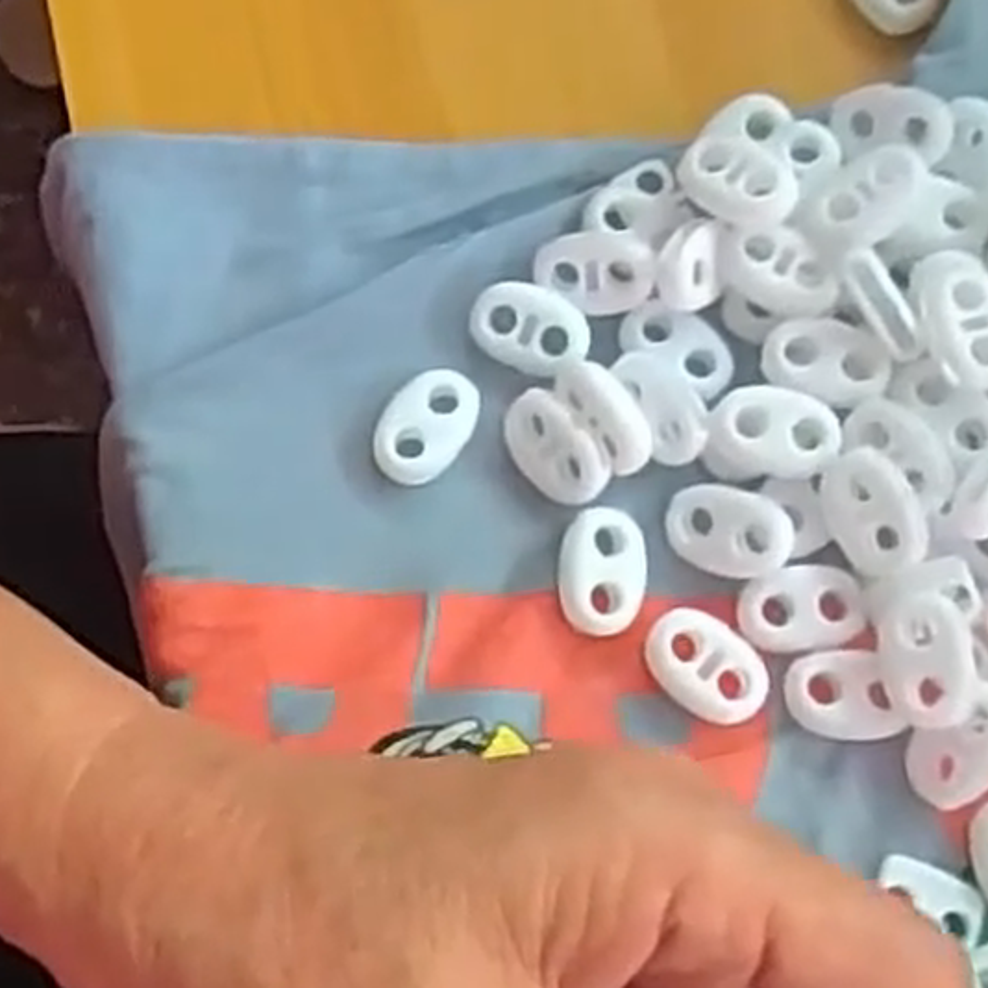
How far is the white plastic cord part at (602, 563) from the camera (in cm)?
26.1
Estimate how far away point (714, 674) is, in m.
0.253
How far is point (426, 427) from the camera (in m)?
0.266
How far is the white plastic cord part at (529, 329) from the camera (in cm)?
27.1
